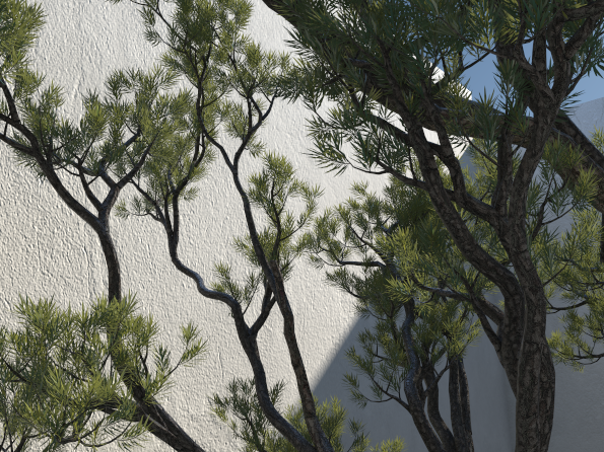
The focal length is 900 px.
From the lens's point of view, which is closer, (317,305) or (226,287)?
(226,287)

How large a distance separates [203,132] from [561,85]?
51.9 inches

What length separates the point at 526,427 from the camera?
1048mm

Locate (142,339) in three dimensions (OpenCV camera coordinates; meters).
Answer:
(-0.23, 0.17, 1.32)

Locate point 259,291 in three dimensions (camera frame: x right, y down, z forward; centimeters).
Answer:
(-14, 22, 300)

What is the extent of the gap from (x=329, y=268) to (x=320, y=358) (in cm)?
37

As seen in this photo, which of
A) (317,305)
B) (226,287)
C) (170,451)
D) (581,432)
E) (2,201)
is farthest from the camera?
(581,432)

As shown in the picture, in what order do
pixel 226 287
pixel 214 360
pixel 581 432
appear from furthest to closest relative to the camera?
pixel 581 432, pixel 214 360, pixel 226 287

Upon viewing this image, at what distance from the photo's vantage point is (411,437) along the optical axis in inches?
143

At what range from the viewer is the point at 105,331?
128 cm

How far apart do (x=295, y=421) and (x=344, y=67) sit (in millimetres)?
1227

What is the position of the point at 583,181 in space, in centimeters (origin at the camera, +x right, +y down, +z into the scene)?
(41, -6, 130)

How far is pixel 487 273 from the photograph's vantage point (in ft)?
3.71

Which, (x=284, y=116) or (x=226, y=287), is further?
(x=284, y=116)

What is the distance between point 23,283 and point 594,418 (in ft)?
9.99

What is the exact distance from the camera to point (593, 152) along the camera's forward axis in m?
1.47

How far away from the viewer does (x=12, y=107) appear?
145 cm

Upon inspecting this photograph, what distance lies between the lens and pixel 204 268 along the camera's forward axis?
280cm

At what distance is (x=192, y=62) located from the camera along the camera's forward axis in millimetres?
2060

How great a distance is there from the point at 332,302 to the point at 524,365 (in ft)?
7.77

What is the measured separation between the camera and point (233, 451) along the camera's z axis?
2712mm

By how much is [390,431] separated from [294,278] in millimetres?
802

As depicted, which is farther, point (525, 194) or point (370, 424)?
point (370, 424)
